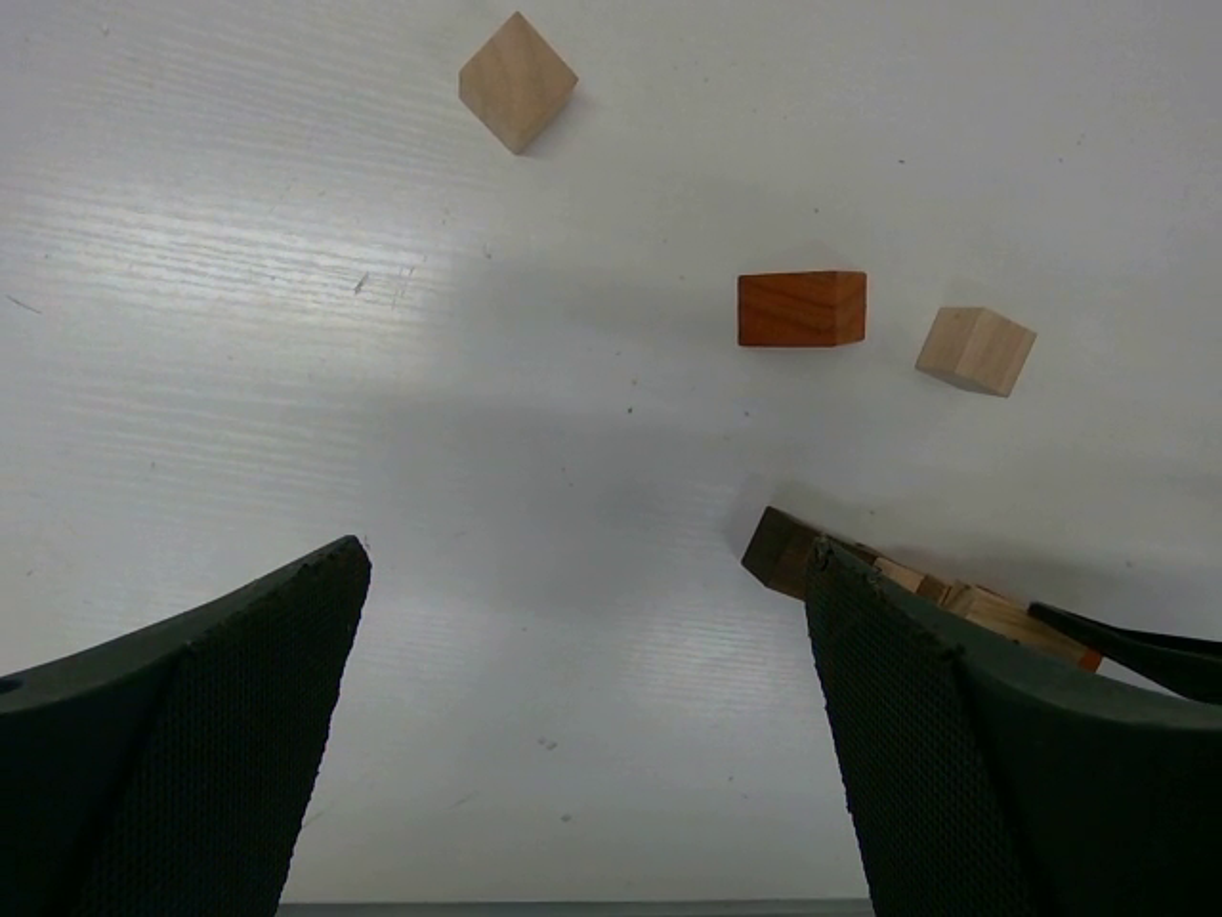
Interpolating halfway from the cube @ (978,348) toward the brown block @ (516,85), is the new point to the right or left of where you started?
left

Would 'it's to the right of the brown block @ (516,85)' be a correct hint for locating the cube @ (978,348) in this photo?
yes

